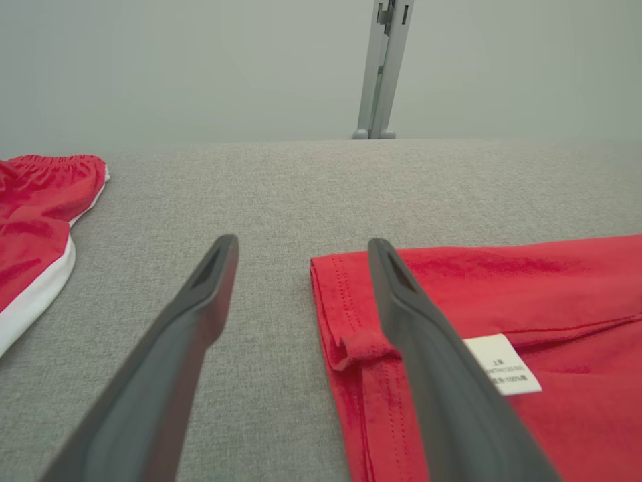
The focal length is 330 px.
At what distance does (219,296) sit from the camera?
3.19 inches

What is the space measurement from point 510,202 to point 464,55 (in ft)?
1.937

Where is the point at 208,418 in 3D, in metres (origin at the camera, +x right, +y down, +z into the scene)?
(-0.054, 0.085, 0.153)

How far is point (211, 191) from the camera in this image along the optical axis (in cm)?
29.4

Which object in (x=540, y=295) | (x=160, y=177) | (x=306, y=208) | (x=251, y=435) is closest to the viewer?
(x=251, y=435)

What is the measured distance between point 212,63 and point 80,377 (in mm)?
664

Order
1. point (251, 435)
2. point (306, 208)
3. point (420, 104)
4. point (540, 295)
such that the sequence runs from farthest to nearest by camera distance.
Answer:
point (420, 104) > point (306, 208) > point (540, 295) > point (251, 435)

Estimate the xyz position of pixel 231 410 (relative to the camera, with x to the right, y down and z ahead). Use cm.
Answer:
(-4.3, 8.2, 15.7)

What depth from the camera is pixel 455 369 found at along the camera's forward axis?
65 millimetres

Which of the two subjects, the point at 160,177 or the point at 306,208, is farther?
the point at 160,177

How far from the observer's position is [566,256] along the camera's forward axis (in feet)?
0.775

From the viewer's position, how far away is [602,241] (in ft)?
0.850

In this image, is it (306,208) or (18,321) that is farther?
(306,208)

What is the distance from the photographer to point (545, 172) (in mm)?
378

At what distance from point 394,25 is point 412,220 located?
0.595 m

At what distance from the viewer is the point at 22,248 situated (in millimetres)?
206

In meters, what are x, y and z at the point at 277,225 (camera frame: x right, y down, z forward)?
(-0.035, -0.013, 0.260)

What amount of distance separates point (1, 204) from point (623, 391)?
42.8 cm

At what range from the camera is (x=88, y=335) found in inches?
6.89

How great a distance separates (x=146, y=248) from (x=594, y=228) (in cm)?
36.9

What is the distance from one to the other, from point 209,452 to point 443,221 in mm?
235

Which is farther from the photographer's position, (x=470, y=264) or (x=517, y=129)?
(x=517, y=129)

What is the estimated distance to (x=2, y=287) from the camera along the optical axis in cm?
17.6
